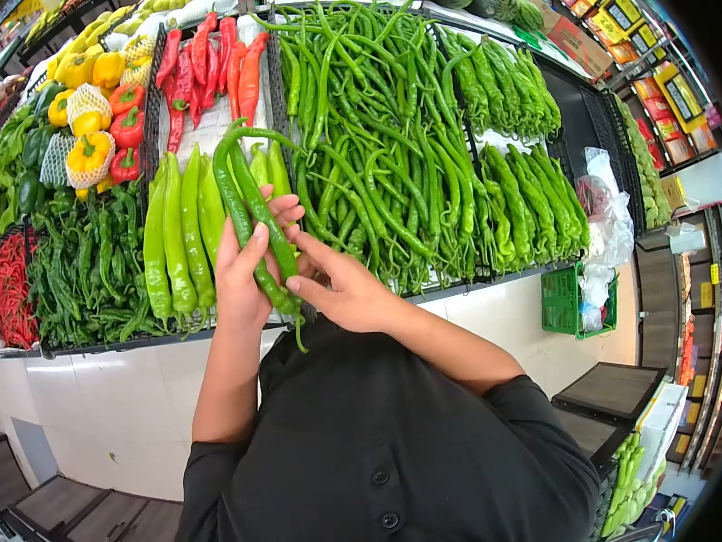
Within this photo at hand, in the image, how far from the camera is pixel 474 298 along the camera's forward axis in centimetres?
161.6

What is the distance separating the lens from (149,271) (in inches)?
13.36

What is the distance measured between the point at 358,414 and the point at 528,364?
217.1cm

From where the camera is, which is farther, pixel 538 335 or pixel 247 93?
pixel 538 335

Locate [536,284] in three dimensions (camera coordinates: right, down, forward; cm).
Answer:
(128.7, 8.9, 173.9)

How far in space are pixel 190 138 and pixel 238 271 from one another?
45.6 cm

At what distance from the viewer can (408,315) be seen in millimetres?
292

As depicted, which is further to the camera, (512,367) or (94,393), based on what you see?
(94,393)

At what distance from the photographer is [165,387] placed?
1169mm

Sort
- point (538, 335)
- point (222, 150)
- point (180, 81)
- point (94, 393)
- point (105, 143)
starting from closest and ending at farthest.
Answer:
point (222, 150)
point (105, 143)
point (180, 81)
point (94, 393)
point (538, 335)

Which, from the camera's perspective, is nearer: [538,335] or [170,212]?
[170,212]

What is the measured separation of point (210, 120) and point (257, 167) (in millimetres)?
225

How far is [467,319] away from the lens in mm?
1623

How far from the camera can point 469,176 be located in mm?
481

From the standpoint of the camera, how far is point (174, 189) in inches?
13.64

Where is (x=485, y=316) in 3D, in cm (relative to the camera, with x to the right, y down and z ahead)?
(81.1, 28.6, 166.3)

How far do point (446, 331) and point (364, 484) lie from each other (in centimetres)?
19.0

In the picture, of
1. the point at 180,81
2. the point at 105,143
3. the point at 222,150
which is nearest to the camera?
the point at 222,150

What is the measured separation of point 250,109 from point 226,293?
16.43 inches

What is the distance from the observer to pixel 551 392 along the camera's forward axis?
1.830 m

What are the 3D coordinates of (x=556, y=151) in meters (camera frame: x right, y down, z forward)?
(0.630, -0.374, 0.659)

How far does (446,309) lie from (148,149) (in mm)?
1557

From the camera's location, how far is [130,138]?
1.186ft
